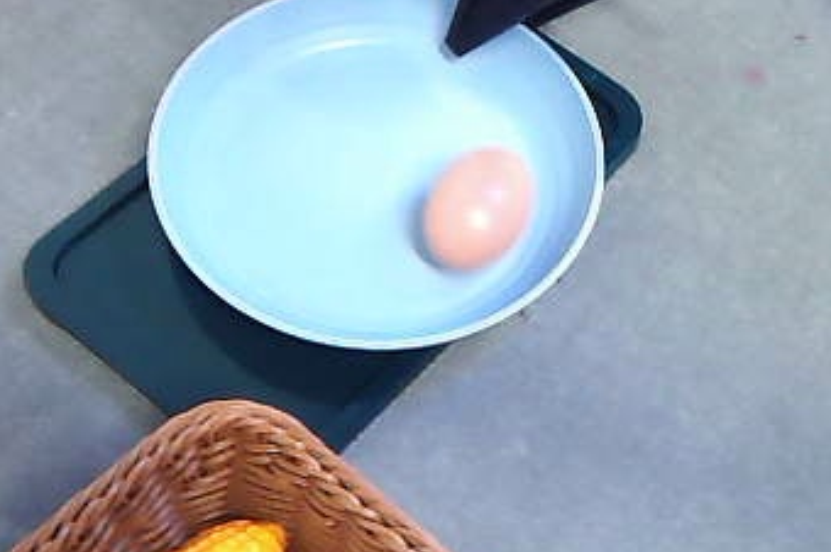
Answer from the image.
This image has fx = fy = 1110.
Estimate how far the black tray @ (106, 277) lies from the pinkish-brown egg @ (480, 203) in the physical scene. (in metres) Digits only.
0.169
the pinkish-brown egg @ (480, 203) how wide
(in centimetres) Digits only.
4.7
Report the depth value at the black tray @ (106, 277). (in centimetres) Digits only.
49.4
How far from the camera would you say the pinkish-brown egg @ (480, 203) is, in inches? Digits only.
19.0
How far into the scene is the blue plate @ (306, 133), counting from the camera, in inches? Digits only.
20.9
